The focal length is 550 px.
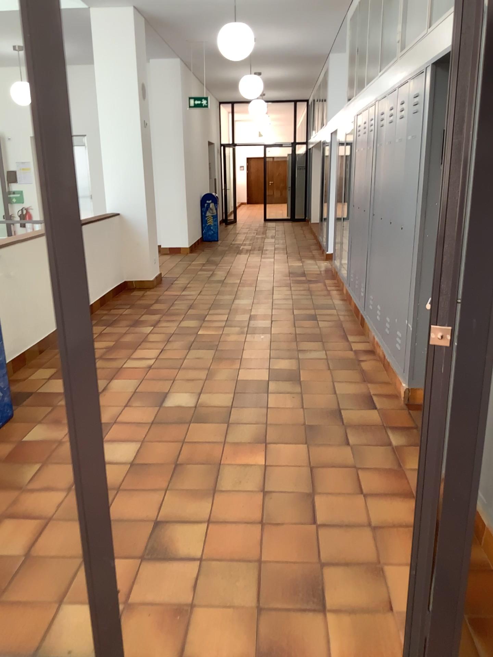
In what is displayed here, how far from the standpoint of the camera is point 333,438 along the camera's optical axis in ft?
10.8

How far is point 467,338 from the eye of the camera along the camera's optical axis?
1321mm

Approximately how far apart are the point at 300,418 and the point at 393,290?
1.29 metres

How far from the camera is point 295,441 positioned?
128 inches

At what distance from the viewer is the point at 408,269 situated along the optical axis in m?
3.75

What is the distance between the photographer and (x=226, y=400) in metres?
3.83

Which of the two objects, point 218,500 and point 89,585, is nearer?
point 89,585

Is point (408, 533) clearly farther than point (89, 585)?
Yes

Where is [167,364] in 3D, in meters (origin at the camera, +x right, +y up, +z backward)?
(-0.65, -0.36, -4.53)

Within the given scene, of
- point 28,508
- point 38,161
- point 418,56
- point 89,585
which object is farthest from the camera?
point 418,56

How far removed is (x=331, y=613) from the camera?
199 centimetres

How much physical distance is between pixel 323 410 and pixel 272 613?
179cm

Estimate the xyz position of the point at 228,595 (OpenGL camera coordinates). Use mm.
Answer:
(-65, -1047, -2082)

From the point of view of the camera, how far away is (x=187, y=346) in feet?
16.2

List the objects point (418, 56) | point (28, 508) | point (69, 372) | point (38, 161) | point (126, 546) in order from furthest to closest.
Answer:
point (418, 56) → point (28, 508) → point (126, 546) → point (69, 372) → point (38, 161)

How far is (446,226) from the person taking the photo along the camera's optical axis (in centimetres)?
135

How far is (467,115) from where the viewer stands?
1.24 metres

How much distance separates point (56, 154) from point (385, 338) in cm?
362

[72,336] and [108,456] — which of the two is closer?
[72,336]

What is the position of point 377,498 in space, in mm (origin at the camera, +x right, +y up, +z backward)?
(646, -865, -2672)

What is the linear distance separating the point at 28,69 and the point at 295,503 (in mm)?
2164

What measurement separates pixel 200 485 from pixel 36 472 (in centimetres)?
92

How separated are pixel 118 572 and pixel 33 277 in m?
3.21
